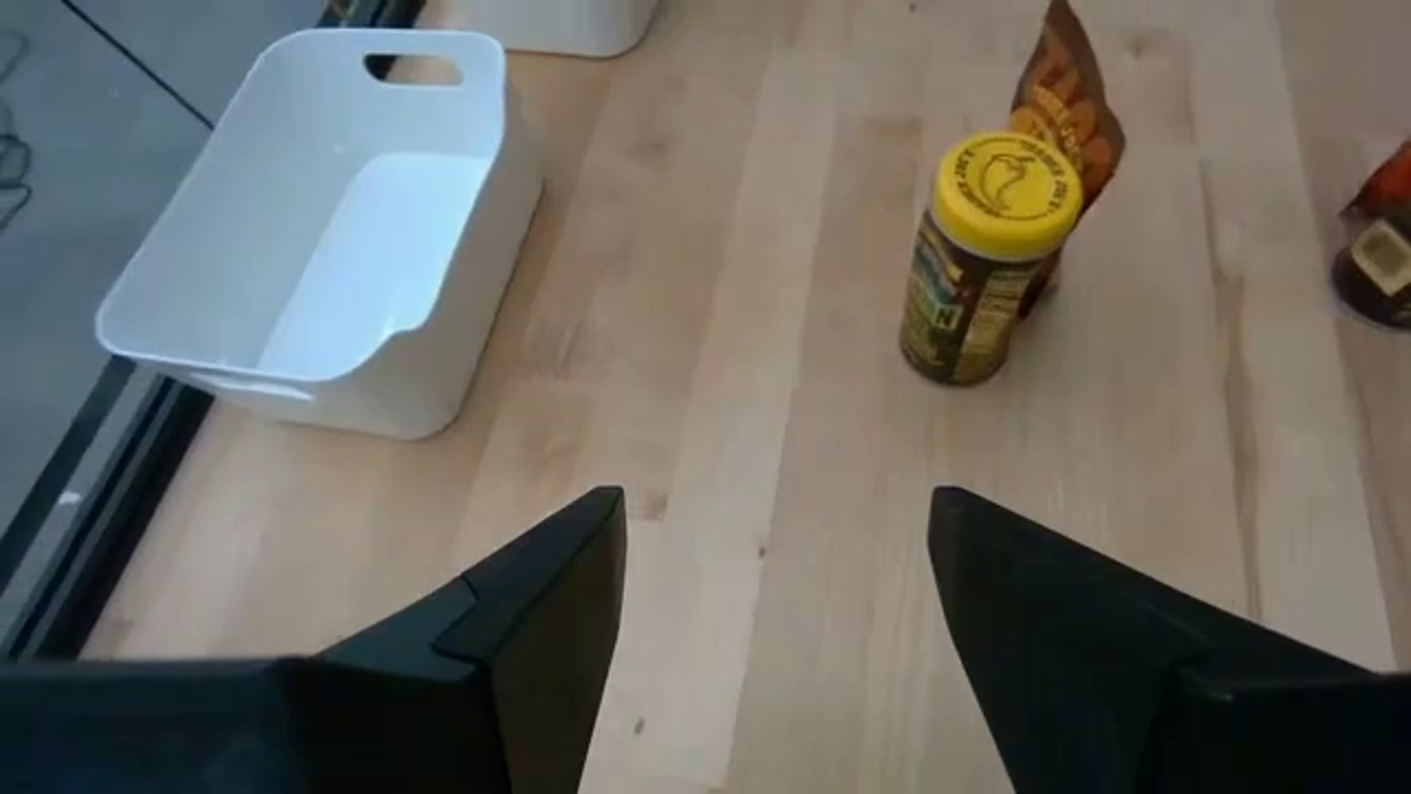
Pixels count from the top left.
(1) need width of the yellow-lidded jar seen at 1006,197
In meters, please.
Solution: 0.043 m
